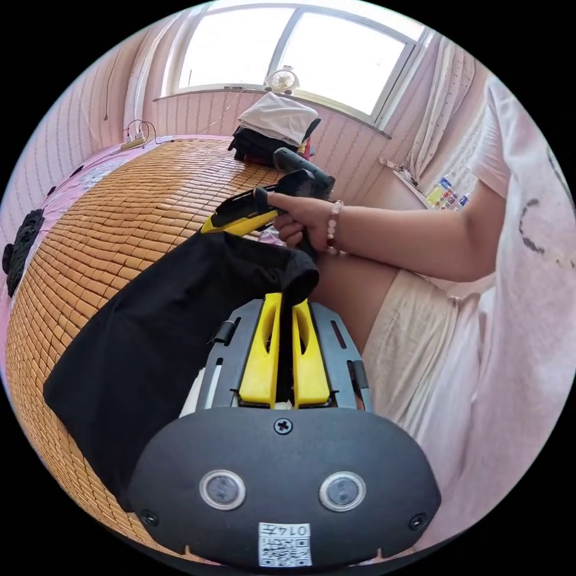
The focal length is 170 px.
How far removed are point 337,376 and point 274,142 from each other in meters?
0.663

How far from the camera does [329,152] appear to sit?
111.0 centimetres

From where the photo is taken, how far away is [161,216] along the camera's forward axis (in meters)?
0.275

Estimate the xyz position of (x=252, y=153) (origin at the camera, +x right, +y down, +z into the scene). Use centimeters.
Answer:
(-13.2, -49.7, 46.3)

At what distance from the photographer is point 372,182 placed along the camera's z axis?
1237 millimetres

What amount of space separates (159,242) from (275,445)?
1.107ft

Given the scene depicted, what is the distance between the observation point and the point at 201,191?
349 mm

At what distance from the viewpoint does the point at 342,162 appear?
1.159 meters

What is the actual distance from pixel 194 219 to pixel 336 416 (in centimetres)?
37.5

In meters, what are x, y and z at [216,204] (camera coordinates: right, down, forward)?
(-0.166, -0.203, 0.330)

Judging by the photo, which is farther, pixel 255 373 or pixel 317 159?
pixel 317 159

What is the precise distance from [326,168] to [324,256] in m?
1.504

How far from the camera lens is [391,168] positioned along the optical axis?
1004mm

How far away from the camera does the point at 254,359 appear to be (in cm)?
7.3

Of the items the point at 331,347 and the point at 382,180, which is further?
the point at 382,180

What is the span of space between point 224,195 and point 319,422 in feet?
1.502

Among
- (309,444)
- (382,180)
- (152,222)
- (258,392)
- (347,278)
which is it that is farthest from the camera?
(382,180)

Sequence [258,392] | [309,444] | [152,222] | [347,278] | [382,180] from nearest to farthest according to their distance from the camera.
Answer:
[309,444] < [258,392] < [347,278] < [152,222] < [382,180]

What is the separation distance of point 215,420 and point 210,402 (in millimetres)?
13

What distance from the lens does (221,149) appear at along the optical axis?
22.02 inches

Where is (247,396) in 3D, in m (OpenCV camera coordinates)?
(-0.017, 0.040, 0.059)

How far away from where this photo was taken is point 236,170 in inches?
17.59

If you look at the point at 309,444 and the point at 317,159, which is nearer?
the point at 309,444
